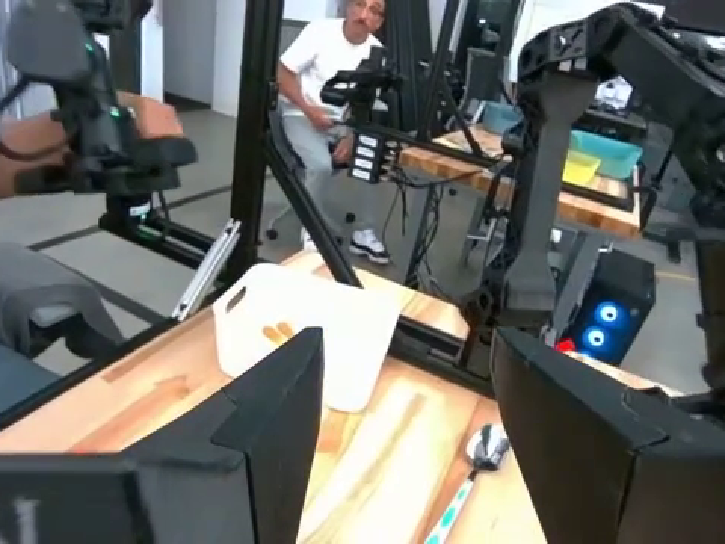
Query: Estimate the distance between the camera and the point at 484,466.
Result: About 50.1 centimeters from the camera.
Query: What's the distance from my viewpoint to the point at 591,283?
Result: Looks like 194.3 centimeters.
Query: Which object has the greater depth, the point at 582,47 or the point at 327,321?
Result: The point at 327,321, it's more distant.
